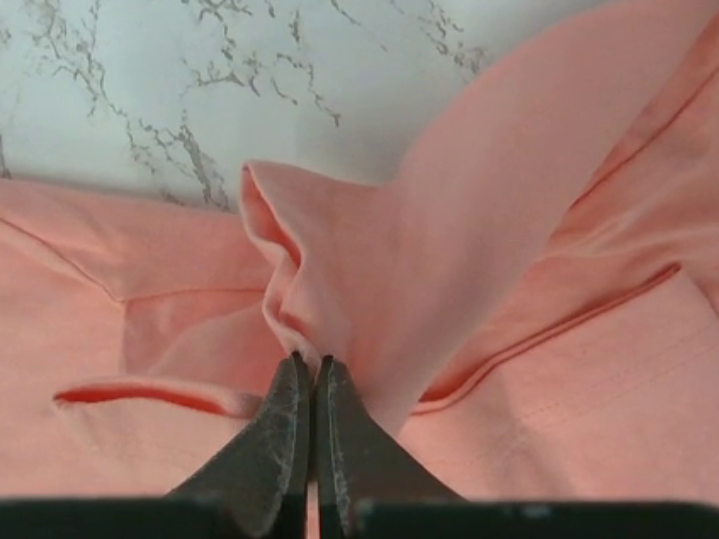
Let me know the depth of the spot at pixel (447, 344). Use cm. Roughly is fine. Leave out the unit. 16
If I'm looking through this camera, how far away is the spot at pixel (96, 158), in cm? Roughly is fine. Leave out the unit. 24
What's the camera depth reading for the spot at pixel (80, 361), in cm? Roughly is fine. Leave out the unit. 25
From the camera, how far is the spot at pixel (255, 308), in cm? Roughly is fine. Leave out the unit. 21
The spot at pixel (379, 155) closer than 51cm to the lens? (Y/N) Y
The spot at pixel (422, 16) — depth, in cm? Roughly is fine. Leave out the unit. 22
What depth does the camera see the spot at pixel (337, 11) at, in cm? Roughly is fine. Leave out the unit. 22
